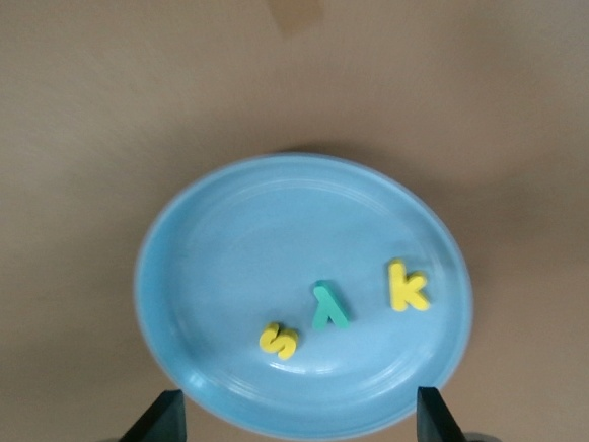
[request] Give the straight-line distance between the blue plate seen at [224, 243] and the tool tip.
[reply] 4.3 inches
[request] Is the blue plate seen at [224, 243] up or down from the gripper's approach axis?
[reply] up
